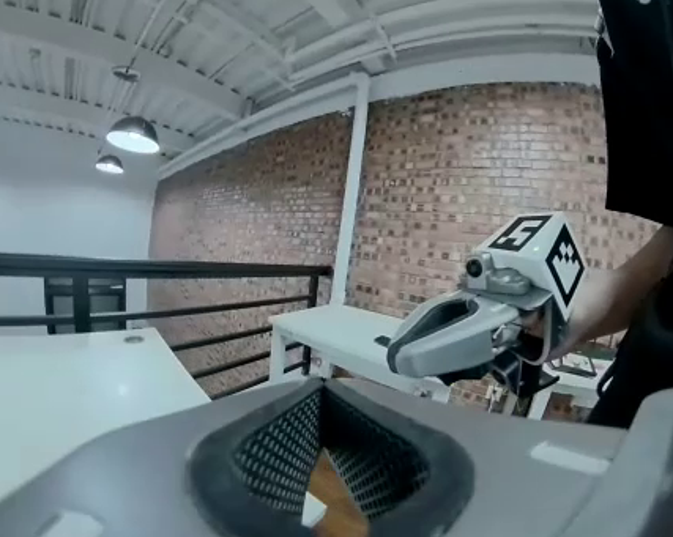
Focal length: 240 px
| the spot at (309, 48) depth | 139 cm. |
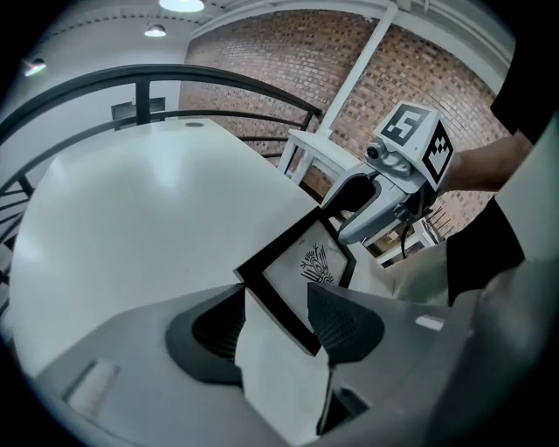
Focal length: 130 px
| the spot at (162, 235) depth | 13 cm. |
